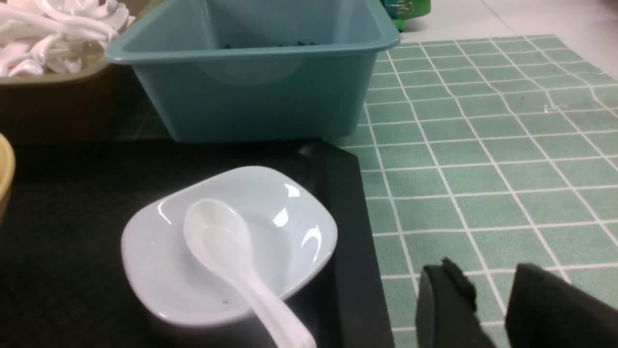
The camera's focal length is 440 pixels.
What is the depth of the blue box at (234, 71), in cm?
34.6
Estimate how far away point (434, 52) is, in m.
0.60
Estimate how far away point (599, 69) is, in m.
0.55
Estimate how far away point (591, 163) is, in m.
0.39
